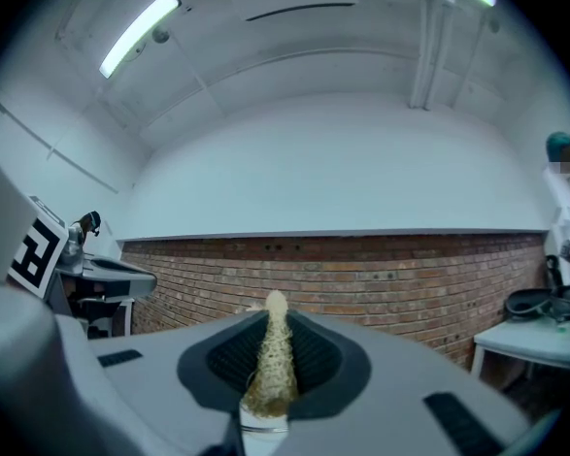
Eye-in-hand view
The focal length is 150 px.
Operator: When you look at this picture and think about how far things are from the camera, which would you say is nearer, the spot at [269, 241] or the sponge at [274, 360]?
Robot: The sponge at [274, 360].
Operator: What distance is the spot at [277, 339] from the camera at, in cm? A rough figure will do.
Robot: About 9 centimetres.
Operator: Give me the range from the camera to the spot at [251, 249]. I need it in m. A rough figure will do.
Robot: About 0.94 metres.
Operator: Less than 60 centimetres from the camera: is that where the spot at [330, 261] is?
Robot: No.
